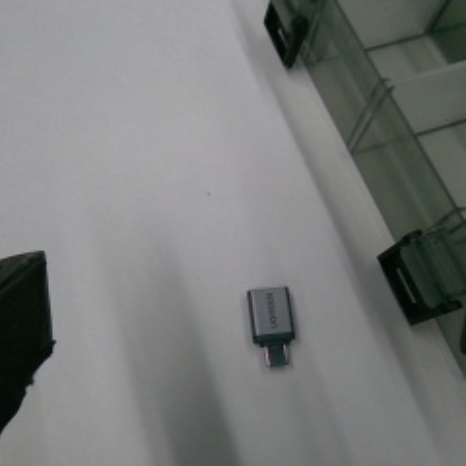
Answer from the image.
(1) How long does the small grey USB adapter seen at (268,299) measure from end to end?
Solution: 2.6 centimeters.
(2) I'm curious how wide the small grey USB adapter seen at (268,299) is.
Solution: I'd put it at 1.3 centimeters.
